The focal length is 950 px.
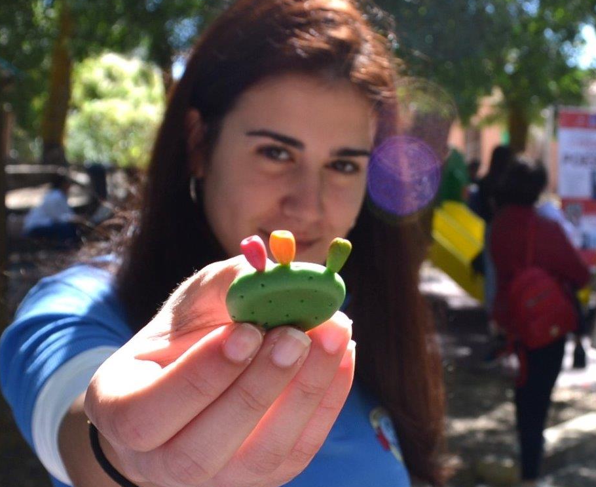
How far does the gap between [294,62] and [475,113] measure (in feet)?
20.4

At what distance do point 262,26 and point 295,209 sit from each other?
0.39 m

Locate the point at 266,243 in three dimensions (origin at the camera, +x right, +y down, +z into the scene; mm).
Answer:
(-55, 0, 1647)

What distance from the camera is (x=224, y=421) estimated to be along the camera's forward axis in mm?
879

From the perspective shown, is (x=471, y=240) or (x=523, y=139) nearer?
(x=471, y=240)

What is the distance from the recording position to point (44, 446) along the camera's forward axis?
4.51 feet

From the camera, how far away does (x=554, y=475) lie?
6.26 metres

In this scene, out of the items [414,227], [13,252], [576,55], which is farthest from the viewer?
[13,252]

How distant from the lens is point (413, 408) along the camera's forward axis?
6.54 ft

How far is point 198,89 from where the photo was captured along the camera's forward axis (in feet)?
6.03

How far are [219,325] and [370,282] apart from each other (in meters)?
1.09

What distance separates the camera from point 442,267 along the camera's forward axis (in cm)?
1084

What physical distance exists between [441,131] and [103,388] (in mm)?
2019

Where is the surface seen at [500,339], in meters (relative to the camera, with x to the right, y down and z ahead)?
(1.87, 0.88, 8.78)

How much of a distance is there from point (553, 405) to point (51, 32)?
4865 millimetres

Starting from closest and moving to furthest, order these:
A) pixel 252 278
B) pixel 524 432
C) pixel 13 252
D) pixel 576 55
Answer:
pixel 252 278 → pixel 524 432 → pixel 576 55 → pixel 13 252

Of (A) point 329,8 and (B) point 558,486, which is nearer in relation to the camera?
(A) point 329,8

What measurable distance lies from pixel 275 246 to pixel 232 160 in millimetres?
856

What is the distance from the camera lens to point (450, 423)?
6.83 metres

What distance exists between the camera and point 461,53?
5053mm

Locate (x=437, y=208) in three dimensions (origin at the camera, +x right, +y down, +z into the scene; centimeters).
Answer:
(149, -37, 1011)

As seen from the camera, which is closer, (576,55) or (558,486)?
(558,486)

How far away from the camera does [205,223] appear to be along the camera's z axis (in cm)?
184
